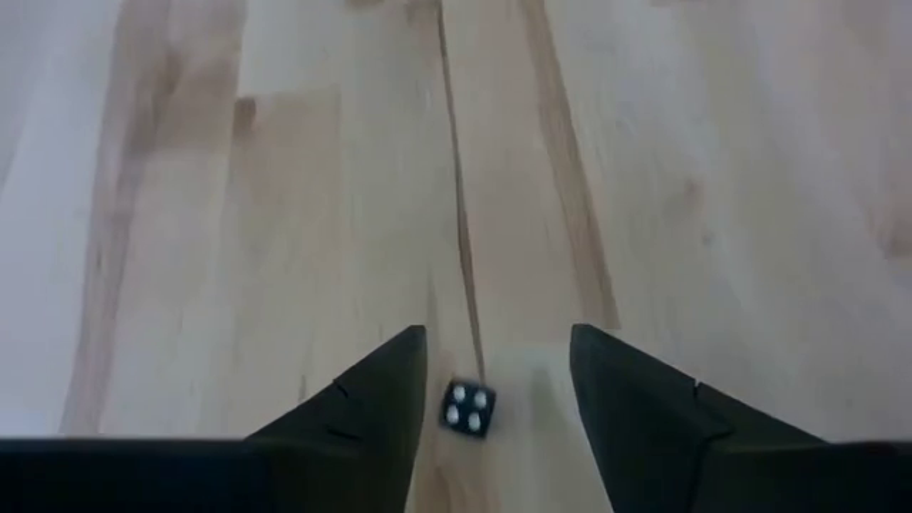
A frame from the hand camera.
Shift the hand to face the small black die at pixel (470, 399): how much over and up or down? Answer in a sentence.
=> In the wrist camera view, aligning the jaws with the small black die at pixel (470, 399) takes a move of 0.3 inches to the left and 1.1 inches down.
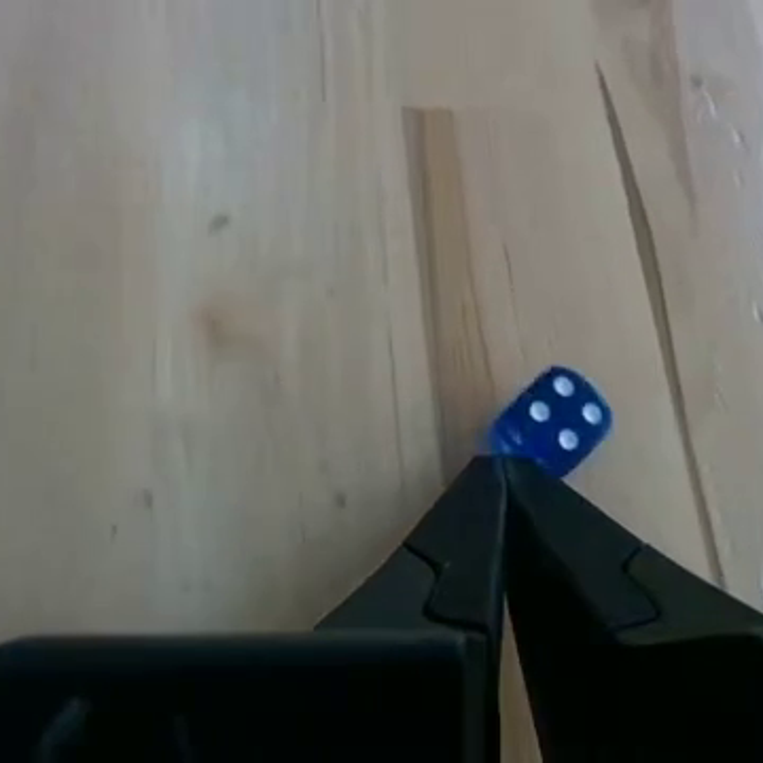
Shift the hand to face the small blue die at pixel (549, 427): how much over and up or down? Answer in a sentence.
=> In the wrist camera view, aligning the jaws with the small blue die at pixel (549, 427) takes a move of 0.2 inches to the right and 0.5 inches up.
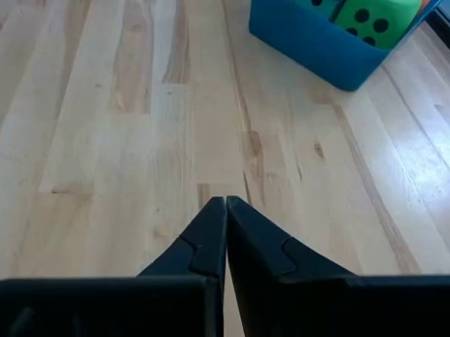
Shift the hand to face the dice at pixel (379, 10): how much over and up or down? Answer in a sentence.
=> In the wrist camera view, aligning the jaws with the dice at pixel (379, 10) takes a move of 7.9 inches to the right and 3.6 inches up.
